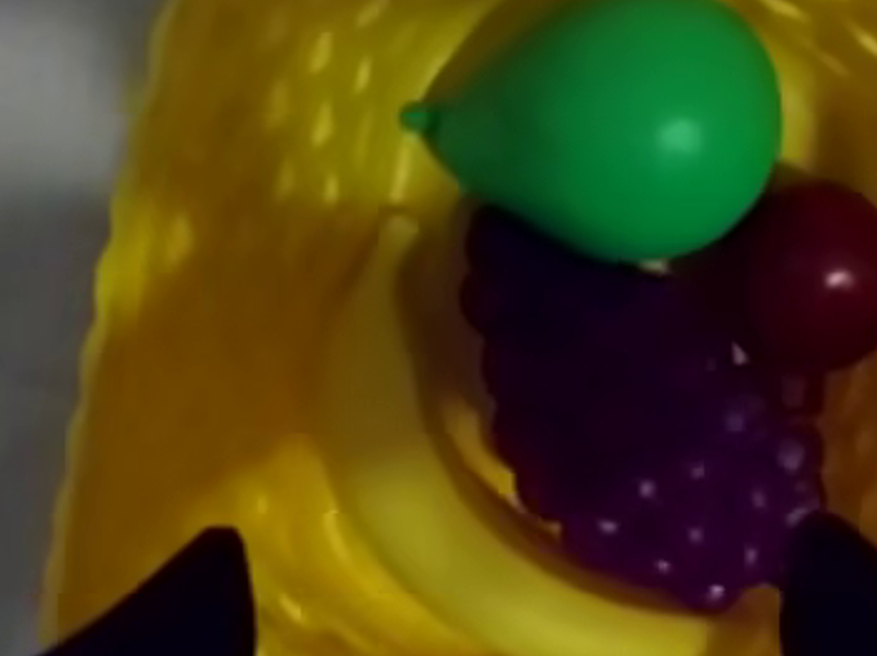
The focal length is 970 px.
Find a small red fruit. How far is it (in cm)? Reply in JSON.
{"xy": [825, 274], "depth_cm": 21.6}
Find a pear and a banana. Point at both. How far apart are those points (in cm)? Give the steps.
Pear: pixel (625, 118), depth ≈ 19.7 cm
Banana: pixel (434, 524), depth ≈ 23.7 cm
Offset across the image ≈ 10.4 cm
Depth offset = 23.7 − 19.7 = 4.0 cm
Total distance = √(offset across the image² + depth offset²) = √(10.4² + 4.0²) = 11.1 cm
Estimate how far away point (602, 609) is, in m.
0.231
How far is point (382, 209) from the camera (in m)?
0.239
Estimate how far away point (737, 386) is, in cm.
22.1
